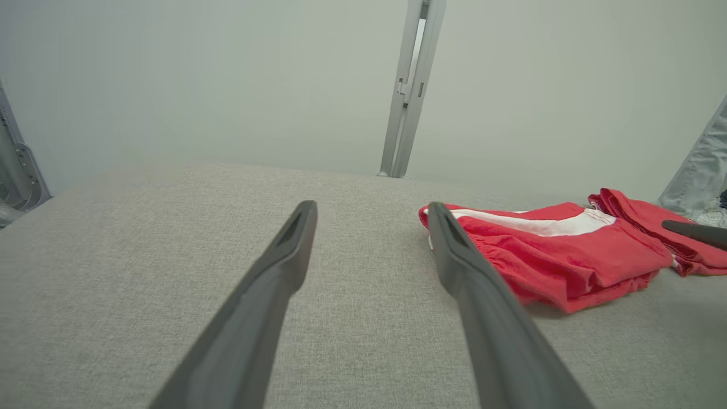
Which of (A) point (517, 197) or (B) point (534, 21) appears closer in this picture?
(A) point (517, 197)

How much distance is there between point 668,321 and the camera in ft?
0.912

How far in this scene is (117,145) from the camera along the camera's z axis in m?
0.739

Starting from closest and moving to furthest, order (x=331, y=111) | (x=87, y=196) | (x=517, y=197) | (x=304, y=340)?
(x=304, y=340)
(x=87, y=196)
(x=517, y=197)
(x=331, y=111)

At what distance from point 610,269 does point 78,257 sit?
52.7 cm

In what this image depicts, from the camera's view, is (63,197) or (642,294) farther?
(63,197)

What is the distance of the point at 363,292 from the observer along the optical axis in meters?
0.259

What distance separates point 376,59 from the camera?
679 mm

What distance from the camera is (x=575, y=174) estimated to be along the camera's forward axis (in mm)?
874

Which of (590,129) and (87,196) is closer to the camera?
(87,196)

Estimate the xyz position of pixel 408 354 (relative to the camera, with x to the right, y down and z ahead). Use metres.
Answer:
(0.036, 0.127, 0.216)

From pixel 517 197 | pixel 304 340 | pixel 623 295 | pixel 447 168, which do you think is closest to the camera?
pixel 304 340

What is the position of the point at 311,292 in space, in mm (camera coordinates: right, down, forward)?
(-47, 90, 252)

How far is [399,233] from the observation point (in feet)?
1.114

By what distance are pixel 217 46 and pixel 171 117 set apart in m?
0.229

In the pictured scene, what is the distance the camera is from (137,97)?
68.1 cm

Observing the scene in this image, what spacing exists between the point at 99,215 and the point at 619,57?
113.0 centimetres

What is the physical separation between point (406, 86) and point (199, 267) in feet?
2.074

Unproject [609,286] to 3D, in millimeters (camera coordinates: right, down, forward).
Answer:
(251, 94, 272)

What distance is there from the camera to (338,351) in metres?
0.212

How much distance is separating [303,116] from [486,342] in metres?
0.739

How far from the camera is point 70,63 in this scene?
2.066ft

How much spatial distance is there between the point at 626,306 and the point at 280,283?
38.9 cm
